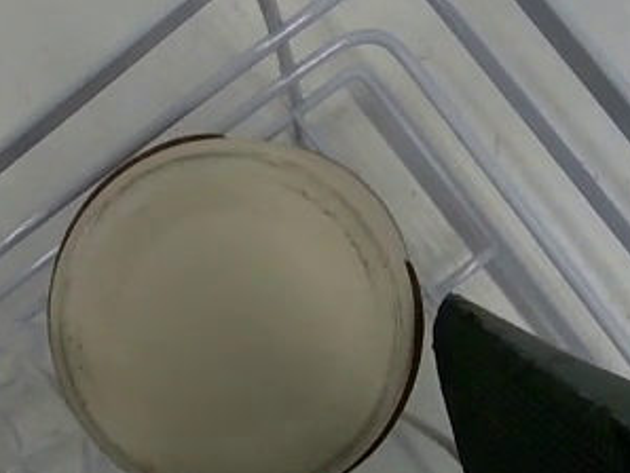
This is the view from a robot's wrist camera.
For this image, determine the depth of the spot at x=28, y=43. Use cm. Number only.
24.6

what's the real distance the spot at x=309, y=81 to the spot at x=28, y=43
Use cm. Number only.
8.7

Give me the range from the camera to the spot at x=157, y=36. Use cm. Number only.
24.6

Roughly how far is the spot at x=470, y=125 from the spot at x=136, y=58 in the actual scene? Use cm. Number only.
10.1

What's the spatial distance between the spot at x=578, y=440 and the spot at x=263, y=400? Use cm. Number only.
5.8

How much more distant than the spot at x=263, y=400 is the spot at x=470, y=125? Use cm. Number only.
10.6

